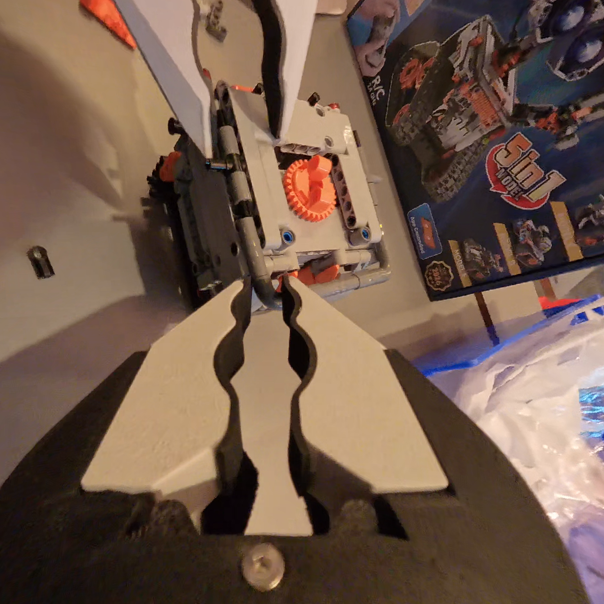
### Is the surface at 105,330 less than 5 inches away from where the picture was taken?
no

### Is the surface at 93,323 less than 3 inches away from where the picture was taken?
no

### Is the surface at 267,39 less than 9 inches away from where the picture was taken?
yes

### Is the surface at 391,430 less than 3.9 inches away from where the picture was taken?
yes

### Is the surface at 432,68 less than 9.8 inches away from where the picture was taken?
no

### Is the surface at 226,208 less than 9.6 inches away from where the picture was taken?
yes

